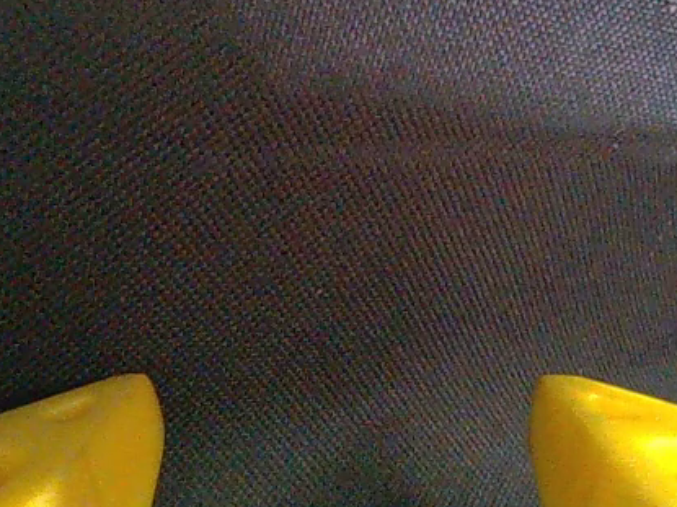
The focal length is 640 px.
How far is it from the fingertips to the black fabric at (341, 160)?
[A] 3.7 centimeters
[B] 28.6 centimeters
[C] 7.3 centimeters
[D] 14.4 centimeters
Answer:
A
